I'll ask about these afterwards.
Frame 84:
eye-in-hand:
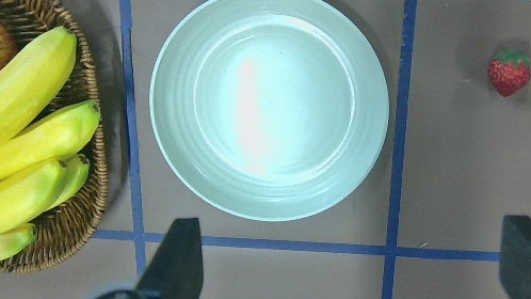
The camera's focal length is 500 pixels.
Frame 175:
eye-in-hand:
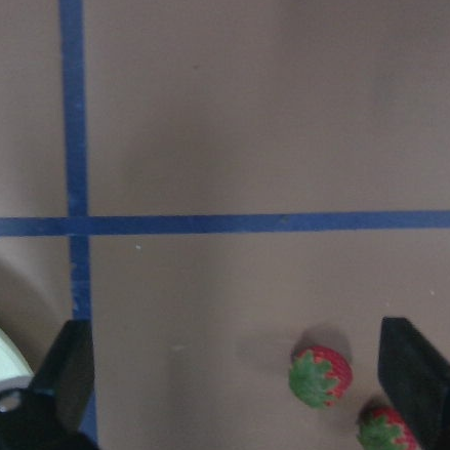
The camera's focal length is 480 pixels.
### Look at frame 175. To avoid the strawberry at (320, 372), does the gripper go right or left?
Left.

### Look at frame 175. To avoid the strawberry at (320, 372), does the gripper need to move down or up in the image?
Up.

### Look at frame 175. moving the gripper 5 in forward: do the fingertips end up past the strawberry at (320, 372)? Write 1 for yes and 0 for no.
1

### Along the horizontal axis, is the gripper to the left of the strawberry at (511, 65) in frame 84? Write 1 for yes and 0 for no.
1

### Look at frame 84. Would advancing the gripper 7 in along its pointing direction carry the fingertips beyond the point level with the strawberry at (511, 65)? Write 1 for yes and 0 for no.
0

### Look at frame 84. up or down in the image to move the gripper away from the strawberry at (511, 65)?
Down.

